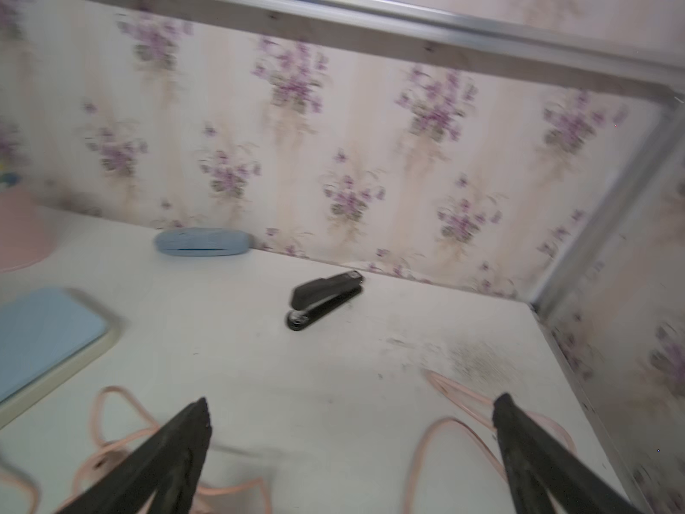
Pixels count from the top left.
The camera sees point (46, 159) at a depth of 56.7cm.
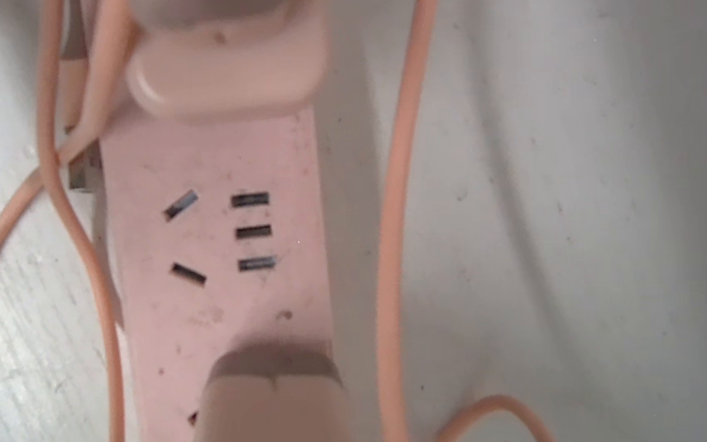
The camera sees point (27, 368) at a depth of 13.1cm.
